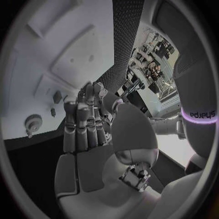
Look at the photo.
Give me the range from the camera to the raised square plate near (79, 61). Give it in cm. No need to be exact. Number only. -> 12
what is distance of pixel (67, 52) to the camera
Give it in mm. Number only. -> 82
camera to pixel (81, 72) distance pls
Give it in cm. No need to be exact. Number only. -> 15
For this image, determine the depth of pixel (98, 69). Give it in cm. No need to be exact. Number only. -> 19
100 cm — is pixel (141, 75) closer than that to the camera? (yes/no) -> no
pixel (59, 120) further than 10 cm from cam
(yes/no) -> yes
